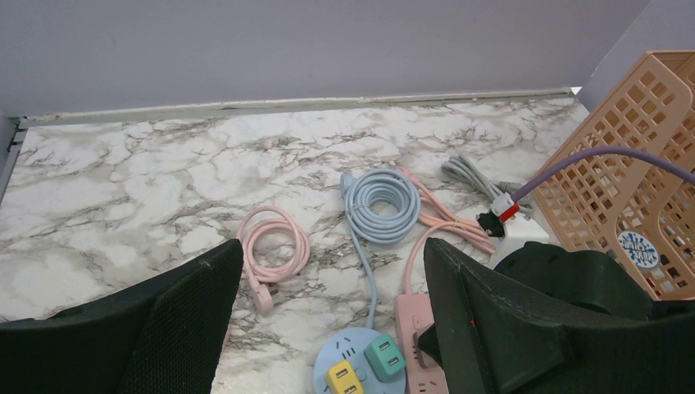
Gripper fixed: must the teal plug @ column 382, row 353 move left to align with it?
yes
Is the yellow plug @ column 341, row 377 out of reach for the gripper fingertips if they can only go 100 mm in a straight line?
yes
